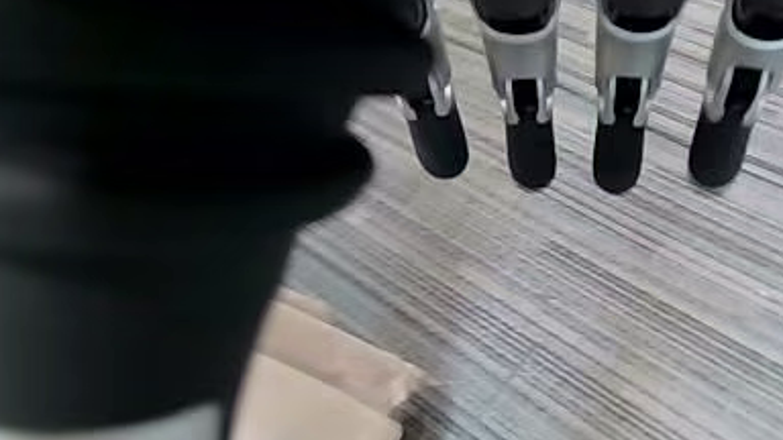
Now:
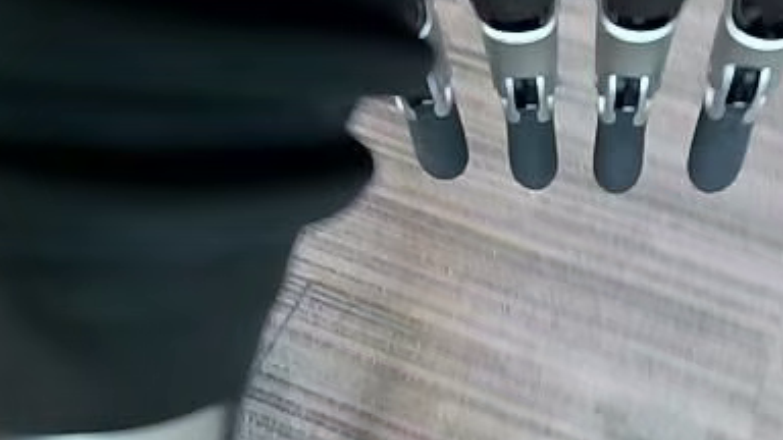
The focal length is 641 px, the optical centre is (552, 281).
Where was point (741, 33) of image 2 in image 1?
on the gripper
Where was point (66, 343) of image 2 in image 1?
on the gripper
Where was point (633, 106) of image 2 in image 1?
on the gripper
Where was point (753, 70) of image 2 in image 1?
on the gripper
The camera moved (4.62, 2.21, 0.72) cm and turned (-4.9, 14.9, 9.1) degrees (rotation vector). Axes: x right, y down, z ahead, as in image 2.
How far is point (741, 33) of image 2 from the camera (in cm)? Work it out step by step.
In image 1: it moves with the camera, so can't triangulate
Estimated depth ≈ 12.0 cm
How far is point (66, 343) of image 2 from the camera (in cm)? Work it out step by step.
In image 1: it moves with the camera, so can't triangulate
Estimated depth ≈ 7.5 cm
